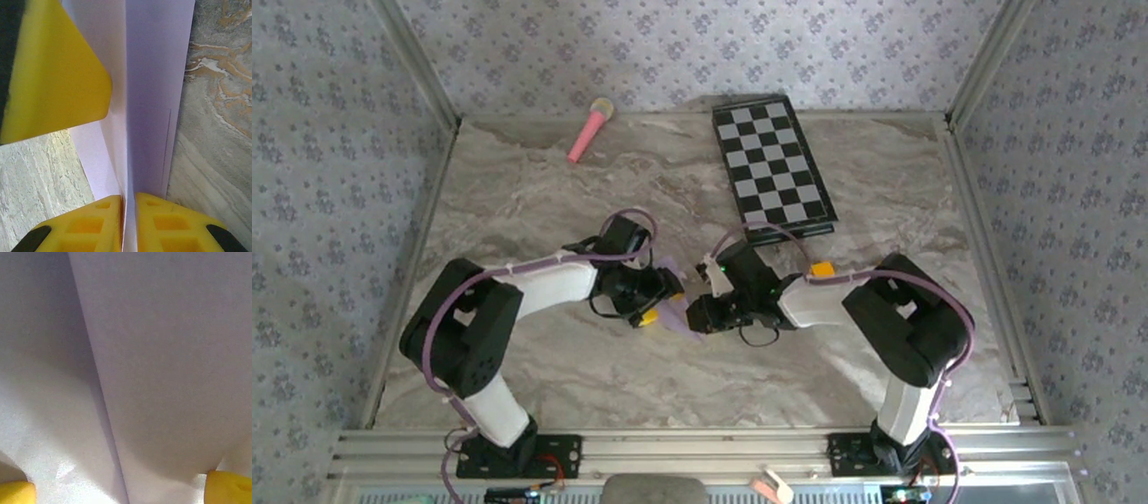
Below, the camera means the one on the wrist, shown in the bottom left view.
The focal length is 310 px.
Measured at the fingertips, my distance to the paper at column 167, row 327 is 51 mm.
